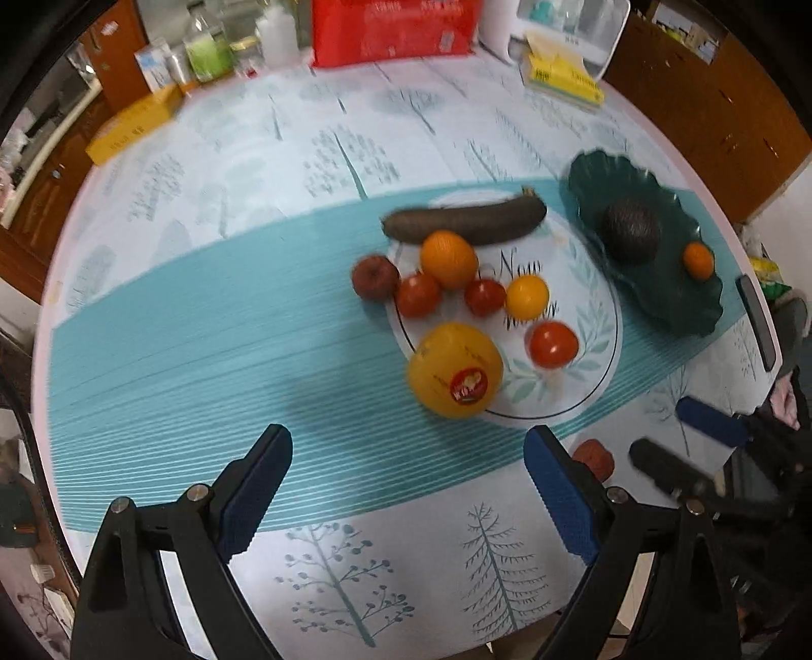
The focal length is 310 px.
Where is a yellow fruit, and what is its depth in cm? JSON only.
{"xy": [455, 371], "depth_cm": 15.0}
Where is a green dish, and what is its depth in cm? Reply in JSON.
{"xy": [655, 300], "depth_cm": 22.3}
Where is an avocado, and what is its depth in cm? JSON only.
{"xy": [631, 230], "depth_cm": 19.6}
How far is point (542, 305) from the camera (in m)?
0.20
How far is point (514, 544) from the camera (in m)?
0.17
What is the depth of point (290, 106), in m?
0.29
